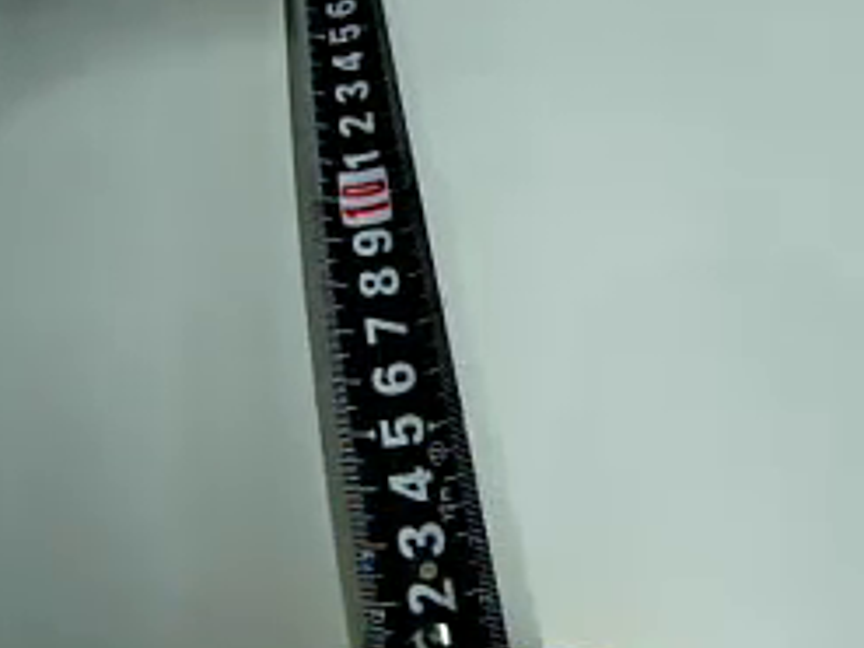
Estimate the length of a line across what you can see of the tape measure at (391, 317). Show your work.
True size ~ 2.4 cm
Endpoints: (314, 332), (441, 308)
Size in the image = sqrt((441 - 314)**2 + (332 - 308)**2) = 129 px
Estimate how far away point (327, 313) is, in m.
0.14
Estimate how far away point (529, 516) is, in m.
0.13
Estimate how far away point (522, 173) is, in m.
0.16
